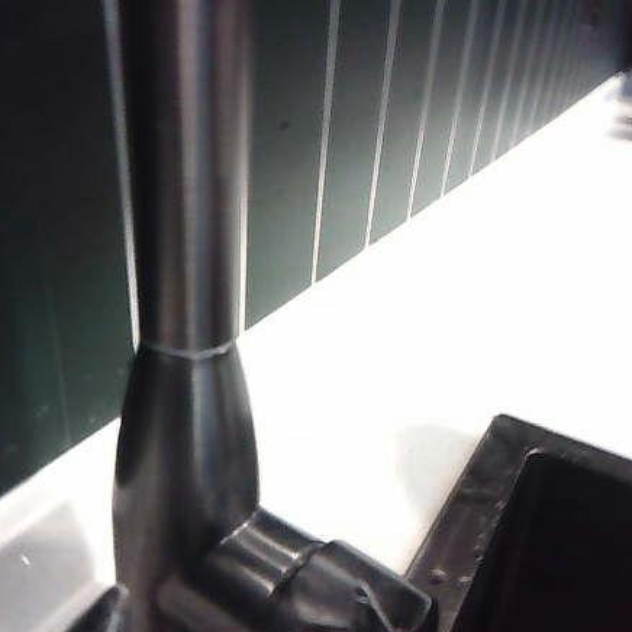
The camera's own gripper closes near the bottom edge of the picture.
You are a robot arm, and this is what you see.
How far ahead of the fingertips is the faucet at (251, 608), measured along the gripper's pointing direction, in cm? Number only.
5.0

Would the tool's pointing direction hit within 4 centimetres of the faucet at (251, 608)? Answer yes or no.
No.

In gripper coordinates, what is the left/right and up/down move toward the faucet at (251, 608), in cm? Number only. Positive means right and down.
-0.4, 5.9

